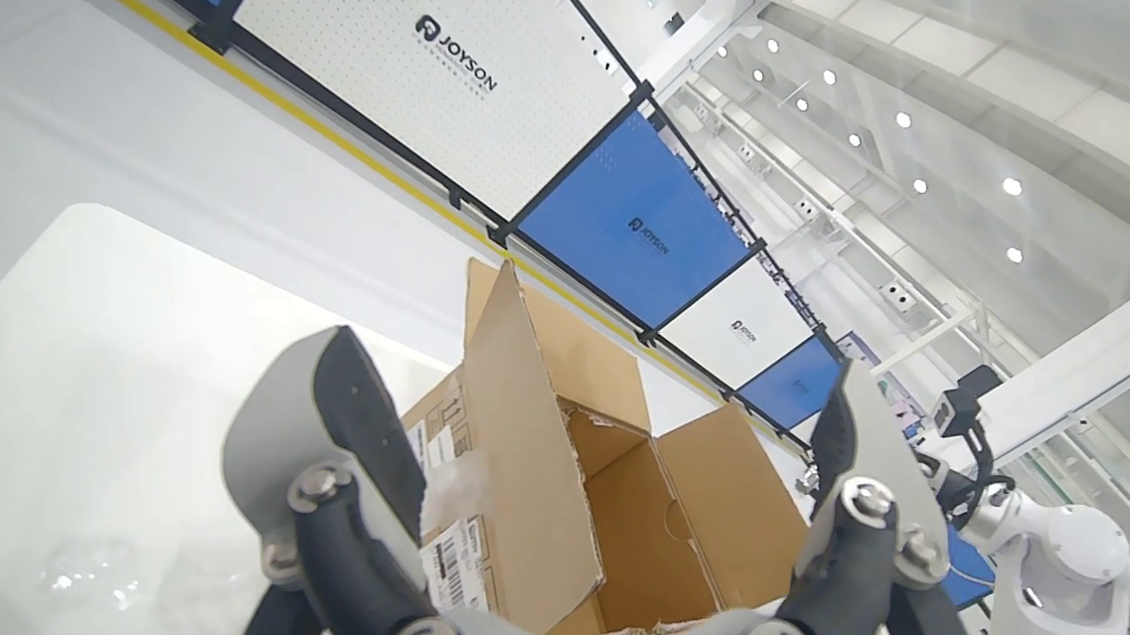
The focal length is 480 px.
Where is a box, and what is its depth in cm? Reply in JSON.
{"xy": [571, 520], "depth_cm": 24.1}
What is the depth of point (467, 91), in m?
2.216
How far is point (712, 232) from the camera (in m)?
3.236
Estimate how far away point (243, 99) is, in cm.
175.2
